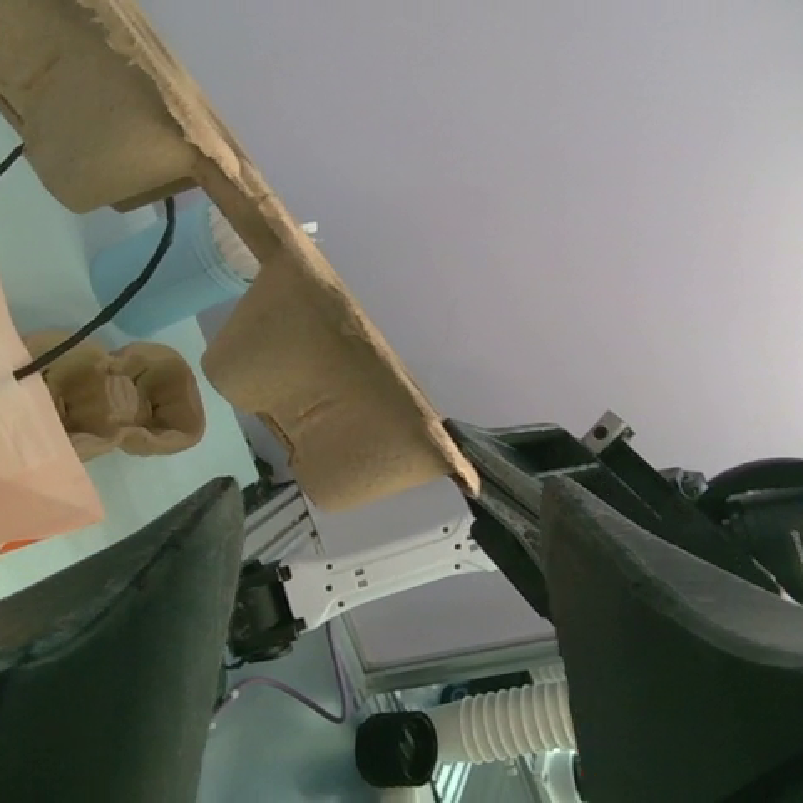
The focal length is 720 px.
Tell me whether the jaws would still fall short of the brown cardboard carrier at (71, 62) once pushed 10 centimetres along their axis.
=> no
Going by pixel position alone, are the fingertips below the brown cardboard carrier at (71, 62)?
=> yes
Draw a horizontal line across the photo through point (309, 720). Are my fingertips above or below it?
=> above
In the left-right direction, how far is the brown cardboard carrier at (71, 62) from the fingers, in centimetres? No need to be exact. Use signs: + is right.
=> -7
